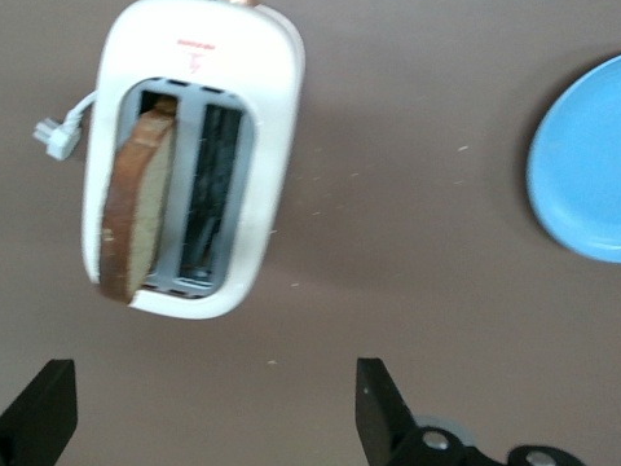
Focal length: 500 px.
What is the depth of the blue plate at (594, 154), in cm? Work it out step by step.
Real size ≈ 17.4 cm
Edge pixels: (592, 70), (592, 256)
Size in pixels = 256 - 70 = 186 px
Depth = focal length · real size / size in pixels = 500 · 17.4 / 186 = 46.8 cm
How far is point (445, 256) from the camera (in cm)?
50.3
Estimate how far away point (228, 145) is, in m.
0.327
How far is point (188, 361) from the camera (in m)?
0.566
